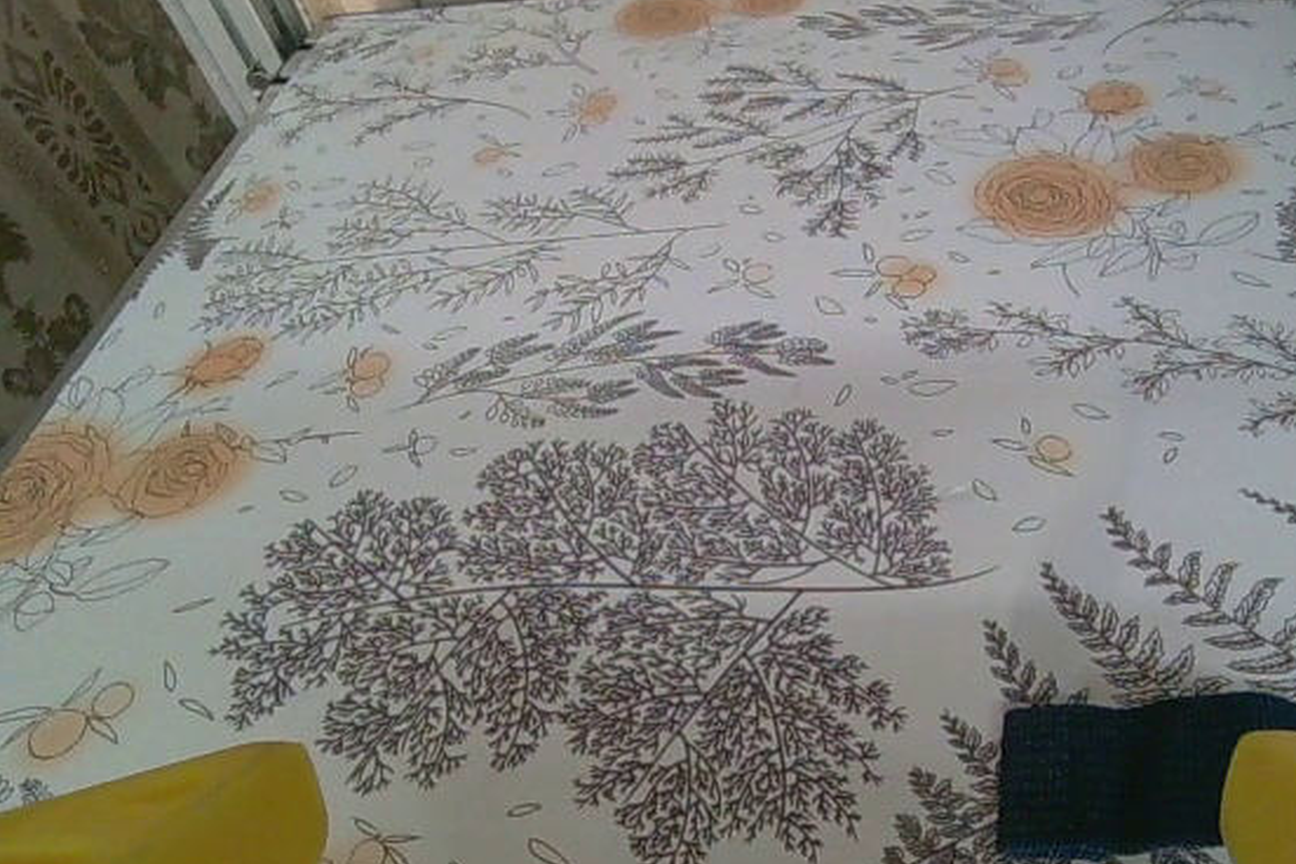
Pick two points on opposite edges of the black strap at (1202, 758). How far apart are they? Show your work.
Physical span ~ 2.3 cm
Edges: (1198, 697), (1208, 847)
Apparent span = sqrt((1208 - 1198)**2 + (847 - 697)**2) = 150 px
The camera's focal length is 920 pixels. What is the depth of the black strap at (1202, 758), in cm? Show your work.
Depth = focal length * physical span / apparent span = 920 * 2.3 / 150 = 14.1 cm
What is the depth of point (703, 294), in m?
0.25
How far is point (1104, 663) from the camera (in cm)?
17.0
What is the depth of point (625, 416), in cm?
22.3
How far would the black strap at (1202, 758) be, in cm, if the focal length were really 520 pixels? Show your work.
Depth = focal length * physical span / apparent span = 520 * 2.3 / 150 = 8.0 cm
